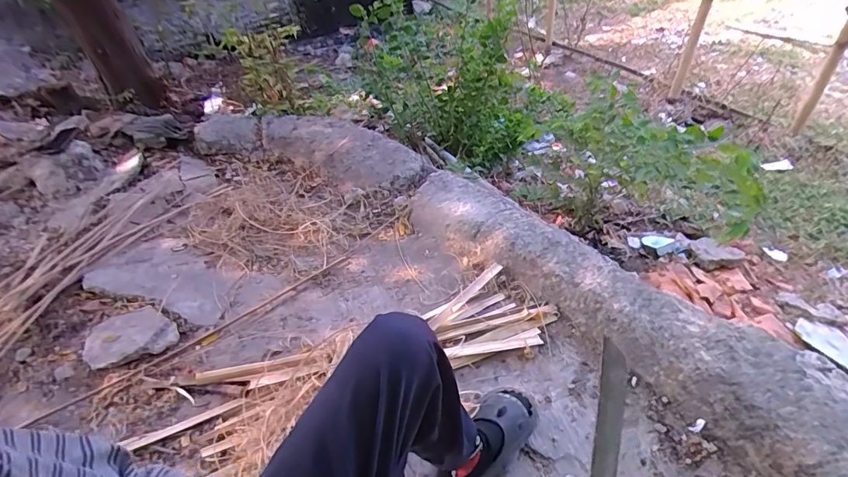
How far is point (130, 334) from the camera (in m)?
1.18
